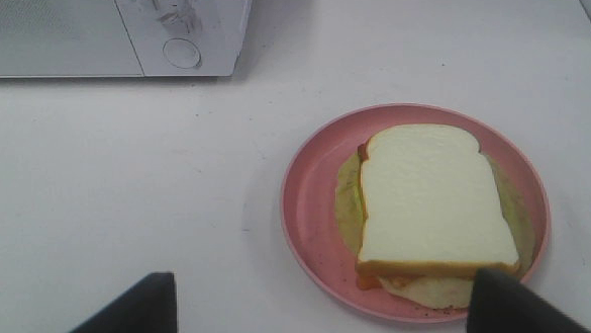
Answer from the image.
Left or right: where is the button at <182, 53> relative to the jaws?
left
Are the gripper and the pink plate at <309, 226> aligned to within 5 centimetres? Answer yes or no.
no
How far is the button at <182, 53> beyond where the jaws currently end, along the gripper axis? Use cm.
41.3 centimetres
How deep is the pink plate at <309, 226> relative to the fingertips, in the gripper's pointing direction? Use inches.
10.7 inches
